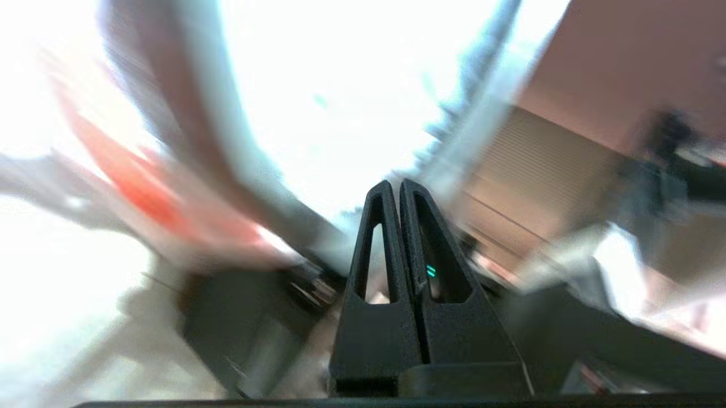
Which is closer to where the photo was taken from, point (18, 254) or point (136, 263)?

point (18, 254)

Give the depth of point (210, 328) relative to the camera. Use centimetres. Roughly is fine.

44

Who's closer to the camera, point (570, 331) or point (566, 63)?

point (570, 331)

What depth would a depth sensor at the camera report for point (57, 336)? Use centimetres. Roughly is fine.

42

